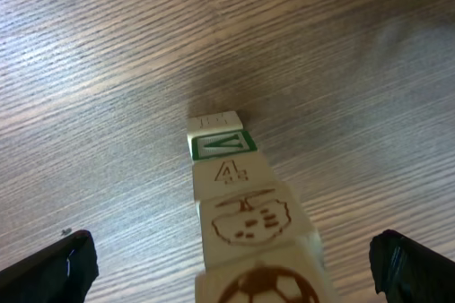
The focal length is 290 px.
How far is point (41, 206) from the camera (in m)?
0.190
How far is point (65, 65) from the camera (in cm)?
16.0
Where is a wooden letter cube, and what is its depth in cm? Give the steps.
Pixel: (252, 219)
Edge pixels: (202, 229), (309, 218)
Apparent span = sqrt((309 - 202)^2 + (229 - 218)^2) = 108 px
Real span ≈ 3.1 cm
Distance from the camera = focal length * real span / apparent span = 290 * 3.1 / 108 = 8.3 cm
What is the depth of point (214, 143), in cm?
14.2
